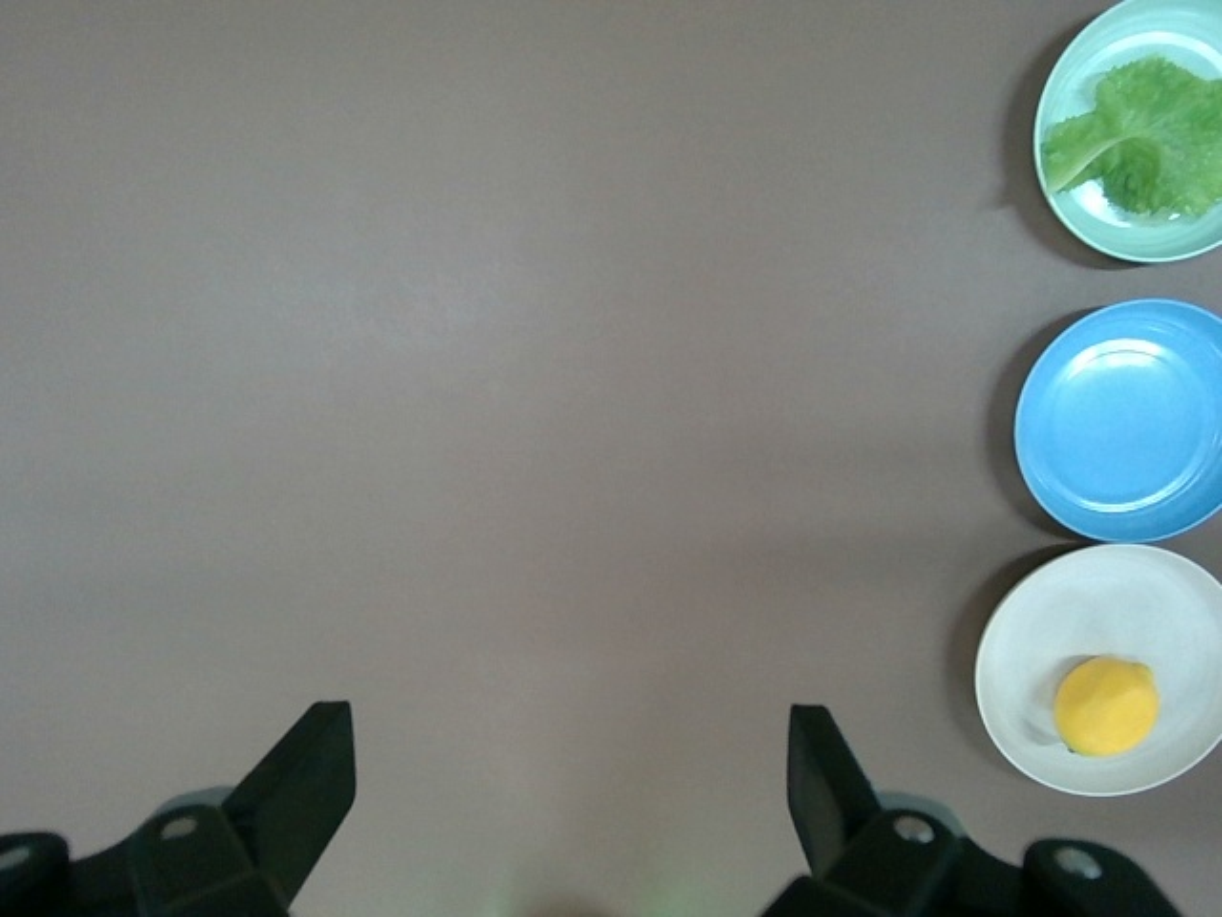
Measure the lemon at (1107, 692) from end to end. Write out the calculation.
True span ≈ 8.0 cm
Opposite edges: (1107, 656), (1107, 755)
Apparent span = 755 - 656 = 99 px
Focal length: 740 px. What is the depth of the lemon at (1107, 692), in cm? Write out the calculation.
Distance = focal length · true span / apparent span = 740 · 8.0 / 99 = 59.8 cm
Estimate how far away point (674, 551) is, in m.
0.647
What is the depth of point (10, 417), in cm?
65.0
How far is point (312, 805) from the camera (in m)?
0.131
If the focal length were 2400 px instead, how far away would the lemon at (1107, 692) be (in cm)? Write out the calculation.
Distance = focal length · true span / apparent span = 2400 · 8.0 / 99 = 193.9 cm
